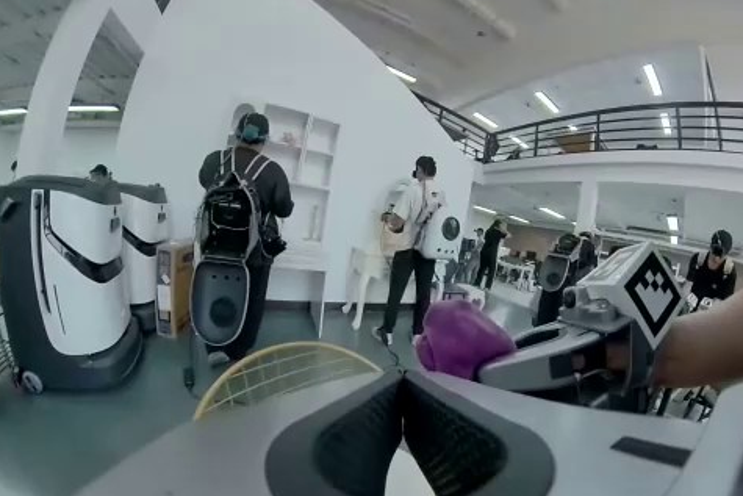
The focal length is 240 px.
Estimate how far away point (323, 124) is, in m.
2.01
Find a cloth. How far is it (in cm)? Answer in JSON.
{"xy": [460, 338], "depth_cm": 18.3}
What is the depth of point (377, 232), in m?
2.58
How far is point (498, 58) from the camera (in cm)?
433.6
